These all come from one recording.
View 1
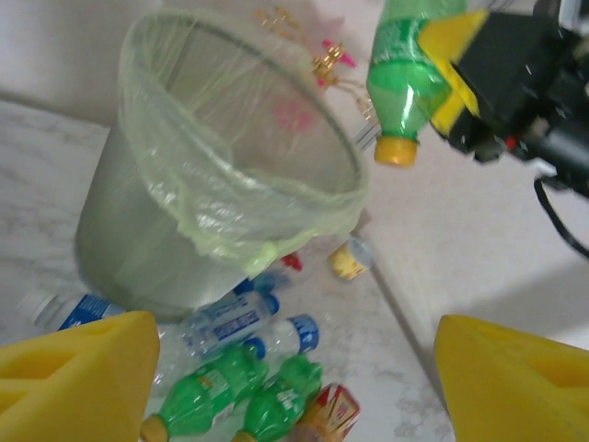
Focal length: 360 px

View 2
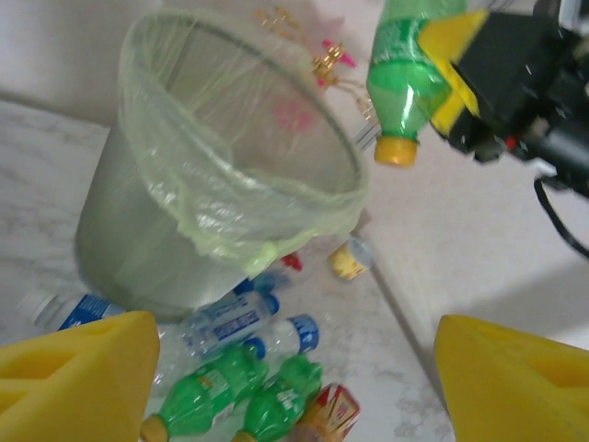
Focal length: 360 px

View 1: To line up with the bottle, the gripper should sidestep left.
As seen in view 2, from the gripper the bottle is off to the left.
